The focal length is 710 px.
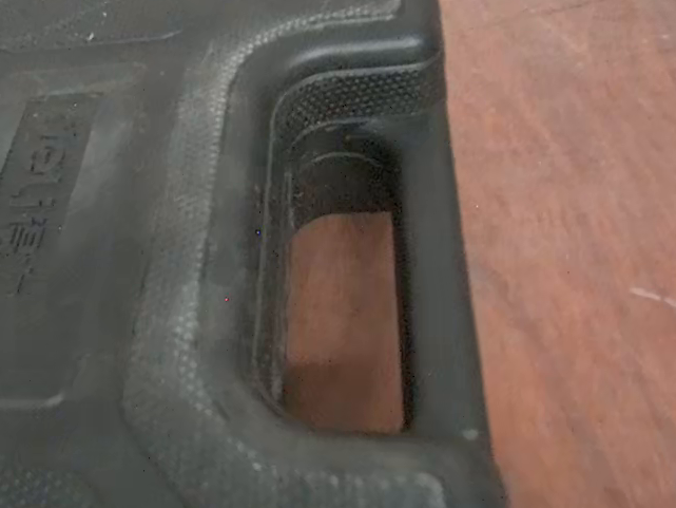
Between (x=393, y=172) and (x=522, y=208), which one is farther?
(x=522, y=208)

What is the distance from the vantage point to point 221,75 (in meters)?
0.175

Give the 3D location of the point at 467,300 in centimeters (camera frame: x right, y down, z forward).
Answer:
(2.6, 0.9, 16.4)

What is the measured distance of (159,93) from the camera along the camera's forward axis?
0.173 meters

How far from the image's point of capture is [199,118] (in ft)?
0.547

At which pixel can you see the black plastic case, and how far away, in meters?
[81,326], 0.136 meters

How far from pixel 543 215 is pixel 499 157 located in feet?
0.085

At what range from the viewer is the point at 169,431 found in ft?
0.405

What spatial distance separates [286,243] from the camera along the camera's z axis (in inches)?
6.36

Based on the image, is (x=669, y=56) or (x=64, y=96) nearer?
(x=64, y=96)

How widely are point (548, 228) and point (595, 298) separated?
0.97 inches

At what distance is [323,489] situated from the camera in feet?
0.387

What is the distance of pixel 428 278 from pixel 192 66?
77mm

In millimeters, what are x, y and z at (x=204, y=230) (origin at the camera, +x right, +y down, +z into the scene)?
(-29, -5, 149)

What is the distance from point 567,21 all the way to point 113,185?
0.668 ft

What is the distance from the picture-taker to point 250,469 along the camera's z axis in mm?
119

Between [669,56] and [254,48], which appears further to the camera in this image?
[669,56]

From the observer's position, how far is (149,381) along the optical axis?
12.9 centimetres
